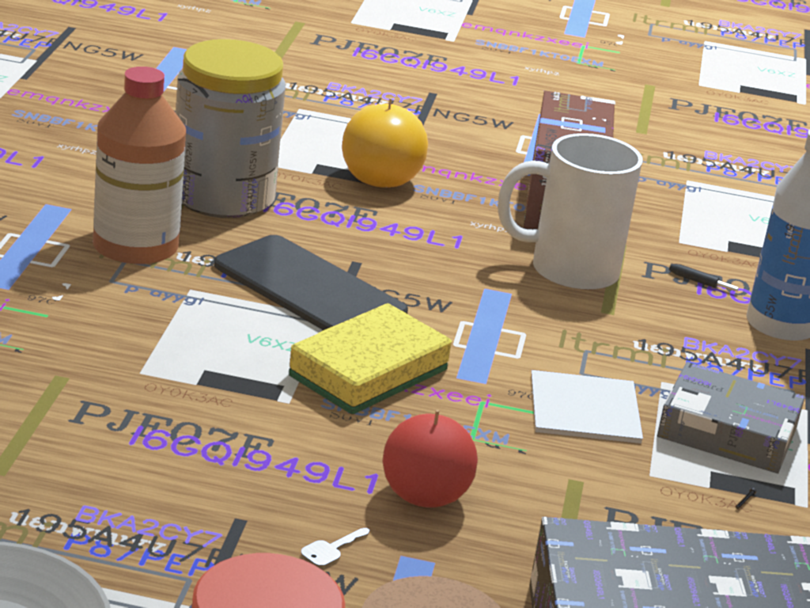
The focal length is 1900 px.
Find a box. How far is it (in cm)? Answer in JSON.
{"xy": [731, 416], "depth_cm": 132.7}
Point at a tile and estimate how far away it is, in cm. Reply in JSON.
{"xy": [585, 407], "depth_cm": 136.0}
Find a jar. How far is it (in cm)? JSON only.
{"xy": [230, 127], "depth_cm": 151.0}
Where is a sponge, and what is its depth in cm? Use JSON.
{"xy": [369, 358], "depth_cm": 134.1}
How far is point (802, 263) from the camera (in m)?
1.456
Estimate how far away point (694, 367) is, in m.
1.380
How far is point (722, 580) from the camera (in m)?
1.117
